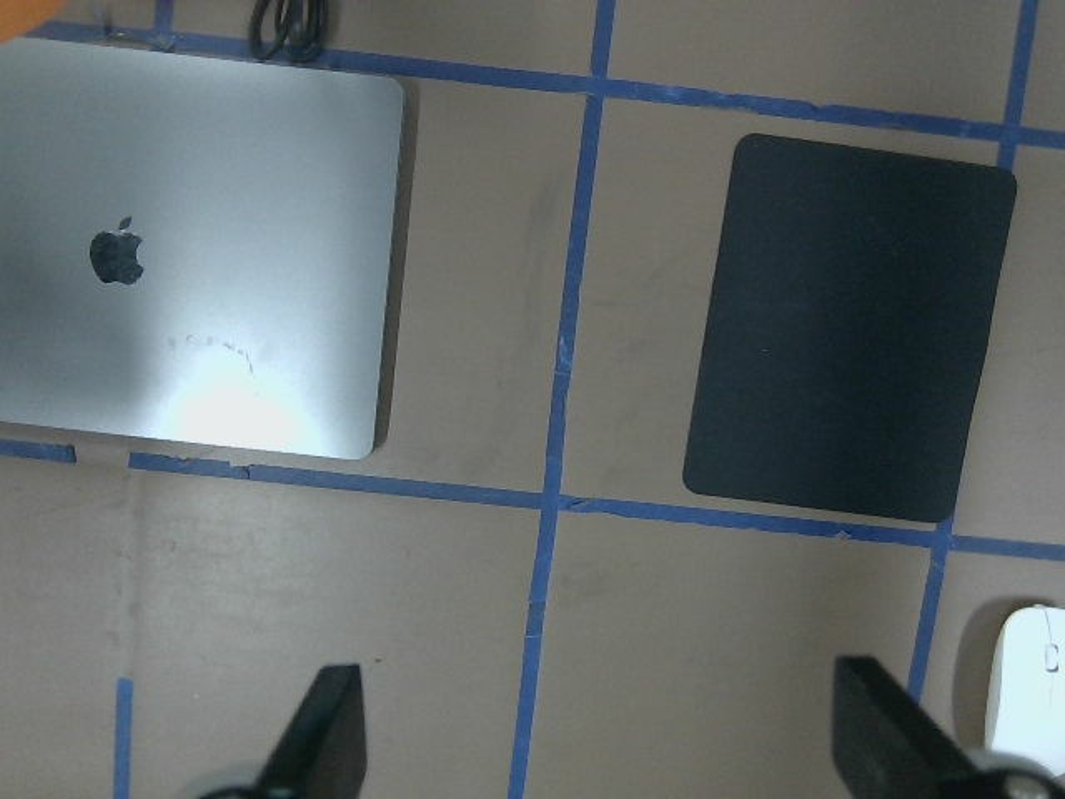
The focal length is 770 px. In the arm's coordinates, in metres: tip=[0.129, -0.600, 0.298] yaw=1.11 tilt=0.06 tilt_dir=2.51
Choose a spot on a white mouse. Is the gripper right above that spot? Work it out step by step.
White mouse: pixel (1025, 698)
Spot straight below the gripper: (553, 468)
Gap right in the image ≈ 0.285 m
Gap up in the image ≈ -0.150 m
Image right, in the arm's axes = (cos(yaw), sin(yaw)) = (cos(1.11), sin(1.11)) = (0.445, 0.896)
Image up, in the arm's axes = (-sin(yaw), cos(yaw)) = (-0.896, 0.445)
Move = gap right × image right + gap up × image up = 0.285 × (0.445, 0.896) + (-0.150) × (-0.896, 0.445) = (0.261, 0.189) m
Target = tip + move = (0.129, -0.600) + (0.261, 0.189) = (0.390, -0.411) m
Distance to move = √(0.261² + 0.189²) = 0.322 m
Lined up (within 0.02 m)? 0.322 ≥ 0.02, so no
